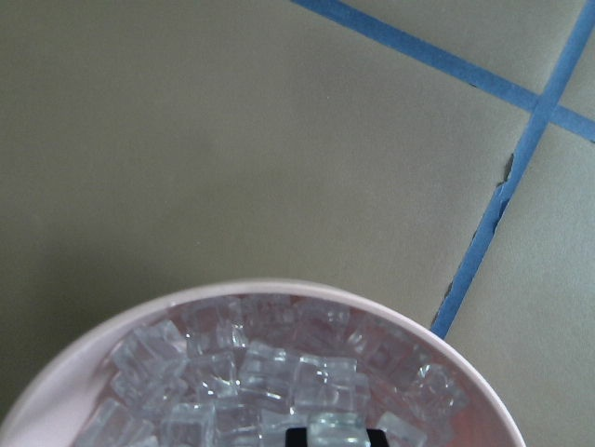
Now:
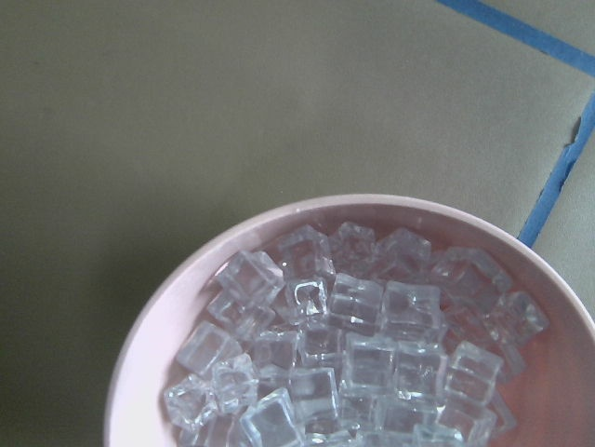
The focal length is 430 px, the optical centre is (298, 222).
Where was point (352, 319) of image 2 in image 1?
[267, 395]
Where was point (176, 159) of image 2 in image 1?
[78, 211]
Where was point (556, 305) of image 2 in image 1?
[473, 389]
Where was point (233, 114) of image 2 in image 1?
[140, 159]
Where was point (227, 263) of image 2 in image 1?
[122, 341]
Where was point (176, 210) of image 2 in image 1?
[81, 267]
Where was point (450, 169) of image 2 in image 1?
[378, 212]
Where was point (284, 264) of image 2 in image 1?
[188, 336]
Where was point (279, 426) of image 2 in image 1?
out of view
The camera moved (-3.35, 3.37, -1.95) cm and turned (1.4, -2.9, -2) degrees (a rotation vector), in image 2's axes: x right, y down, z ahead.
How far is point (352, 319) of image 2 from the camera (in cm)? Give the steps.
In image 1: (267, 395)
Lens distortion: small
Without the rotation = (267, 395) rotated by (-1.4, 2.9, 2) degrees = (282, 406)
Parallax in y = 406 - 319 = 87 px
Pixels from centre = 406 - 222 = 184 px
Depth = (focal length × move down - pixels from centre × move ahead) / parallax = (430 × 3.37 - 184 × (-1.95)) / 87 = (1449.1 - (-358.8)) / 87 = 1807.9 / 87 = 20.8 cm
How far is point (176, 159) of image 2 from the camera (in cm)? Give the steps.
In image 1: (78, 211)
Lens distortion: small
Without the rotation = (78, 211) rotated by (-1.4, 2.9, 2) degrees = (105, 215)
Parallax in x = 105 - 176 = -71 px
Pixels from centre = 105 - 298 = -193 px
Depth = (focal length × move right - pixels from centre × move ahead) / parallax = (430 × (-3.35) - (-193) × (-1.95)) / (-71) = (-1440.5 - 376.35) / (-71) = -1816.85 / (-71) = 25.6 cm
